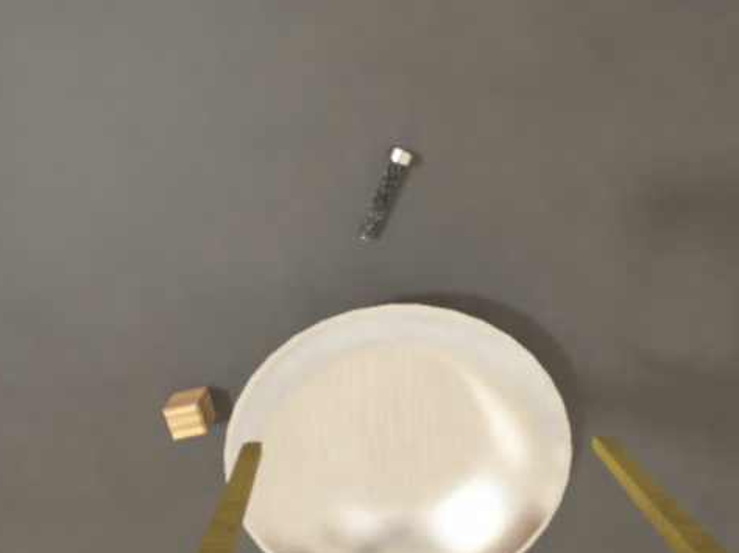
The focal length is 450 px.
Can you tell how far the block at [189, 413] is from the camera? Tell me briefly.
About 236 mm.
Can you tell how far the bolt at [384, 190] is from the camera? Tell me briefly.
About 219 mm.
Can you tell how far the bowl at [401, 452] is from the camera? Tell me briefly.
About 266 mm.
Can you tell how far the spot at [281, 47] is from the camera? Tell me briefly.
About 206 mm.
Can you tell how far the spot at [11, 329] is from the camera? Tell me briefly.
About 239 mm.
Can you tell how far the spot at [454, 136] is from the camera? Tell me briefly.
About 221 mm.
How much farther from the camera is the spot at [55, 516] than the spot at [727, 153]? Tell me briefly.
by 43 mm
camera to the spot at [14, 114] distance pls
Tell me briefly.
208 mm or so.
